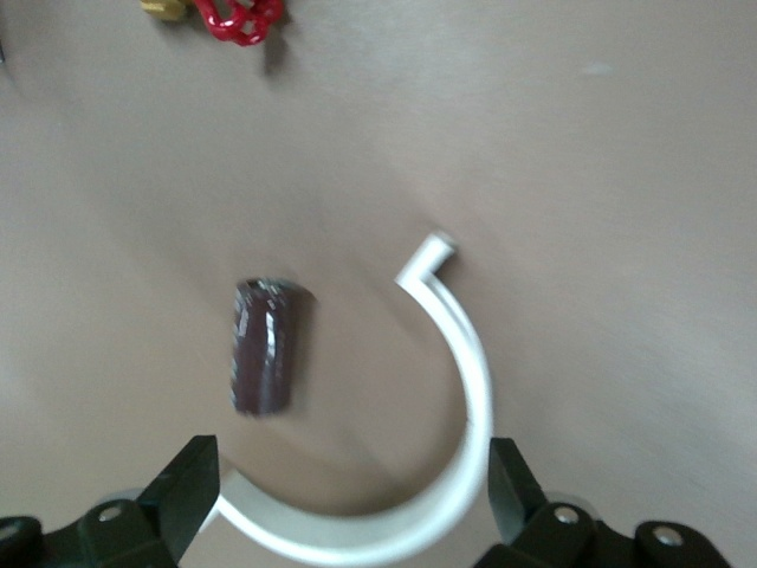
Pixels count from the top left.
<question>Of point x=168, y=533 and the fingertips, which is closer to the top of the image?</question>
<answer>The fingertips are nearer the top of the image than point x=168, y=533.</answer>
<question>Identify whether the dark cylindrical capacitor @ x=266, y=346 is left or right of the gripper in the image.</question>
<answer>left</answer>
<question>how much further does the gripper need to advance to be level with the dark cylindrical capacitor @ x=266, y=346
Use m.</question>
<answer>That'd be 0.050 m.</answer>
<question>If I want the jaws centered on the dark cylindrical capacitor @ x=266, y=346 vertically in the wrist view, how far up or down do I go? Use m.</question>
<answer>0.032 m up in the tool frame.</answer>
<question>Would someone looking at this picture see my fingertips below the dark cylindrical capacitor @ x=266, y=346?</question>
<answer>Yes.</answer>
